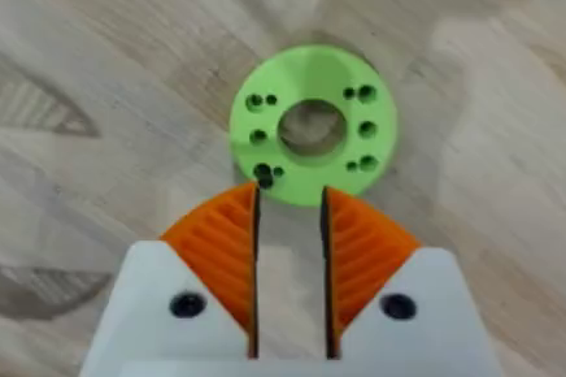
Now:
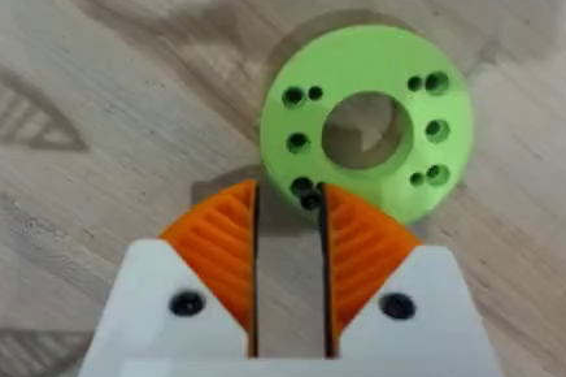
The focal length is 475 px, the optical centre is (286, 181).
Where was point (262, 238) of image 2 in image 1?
hidden
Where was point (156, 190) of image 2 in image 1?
[152, 168]
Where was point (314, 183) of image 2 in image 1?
[272, 170]
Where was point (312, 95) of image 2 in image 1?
[268, 101]
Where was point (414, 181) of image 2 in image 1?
[350, 167]
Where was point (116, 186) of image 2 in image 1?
[122, 164]
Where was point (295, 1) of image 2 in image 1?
[258, 23]
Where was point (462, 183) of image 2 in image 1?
[391, 169]
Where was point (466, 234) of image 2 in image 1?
[398, 208]
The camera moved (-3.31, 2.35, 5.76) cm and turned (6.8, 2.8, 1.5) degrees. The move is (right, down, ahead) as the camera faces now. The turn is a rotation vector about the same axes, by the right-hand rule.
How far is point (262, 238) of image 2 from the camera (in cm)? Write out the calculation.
Match in image 1: hidden, so can't triangulate
Depth ≈ 23.1 cm
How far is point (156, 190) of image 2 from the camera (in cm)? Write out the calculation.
Match in image 1: (152, 168)
Lens distortion: small
Corrected for the turn = (152, 168) rotated by (-6.8, -2.8, -1.5) degrees = (126, 229)
Disparity in y = 229 − 190 = 39 px
Pixels from centre = 229 − 181 = 48 px
Depth = (focal length × move down − pixels from centre × move ahead) ÷ disparity = (475 × 2.35 − 48 × 5.76) ÷ 39 = (1116.25 − 276.48) ÷ 39 = 839.77 ÷ 39 = 21.5 cm
